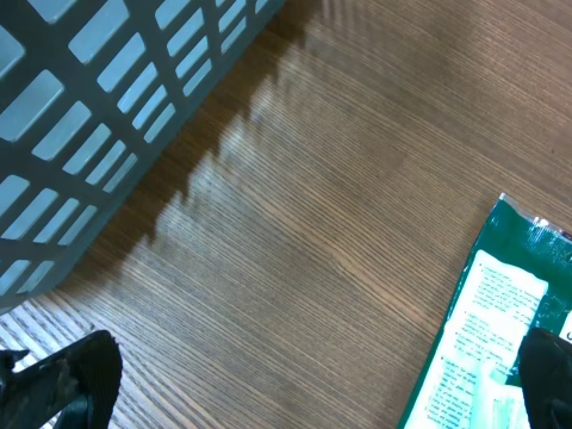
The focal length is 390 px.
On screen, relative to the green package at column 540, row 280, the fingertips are lower.
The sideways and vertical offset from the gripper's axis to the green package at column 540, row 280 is 15 cm right and 8 cm down.
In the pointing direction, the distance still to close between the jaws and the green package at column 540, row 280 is 15 cm.
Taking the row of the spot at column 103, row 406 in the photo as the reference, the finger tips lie above it.
